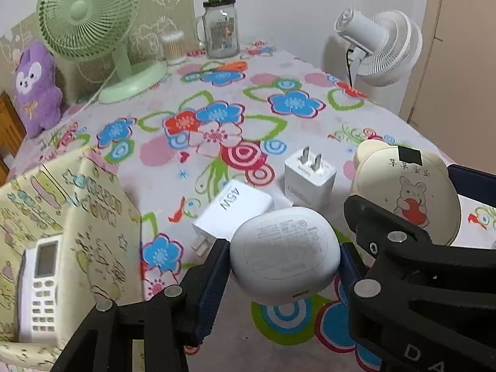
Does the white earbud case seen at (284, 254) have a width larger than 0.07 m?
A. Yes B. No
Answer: B
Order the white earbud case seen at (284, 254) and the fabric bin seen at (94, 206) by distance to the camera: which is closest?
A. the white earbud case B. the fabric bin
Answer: A
